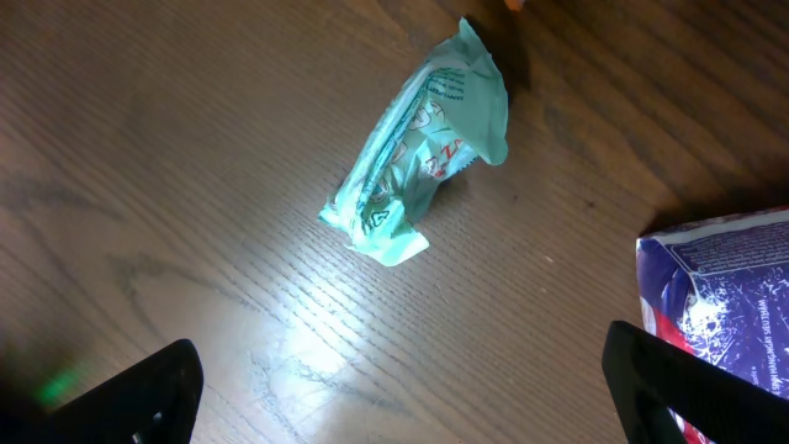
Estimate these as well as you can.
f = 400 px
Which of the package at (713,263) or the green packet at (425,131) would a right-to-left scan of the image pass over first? the package
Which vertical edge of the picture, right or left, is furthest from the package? left
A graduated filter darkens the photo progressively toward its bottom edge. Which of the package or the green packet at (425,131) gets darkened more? the package
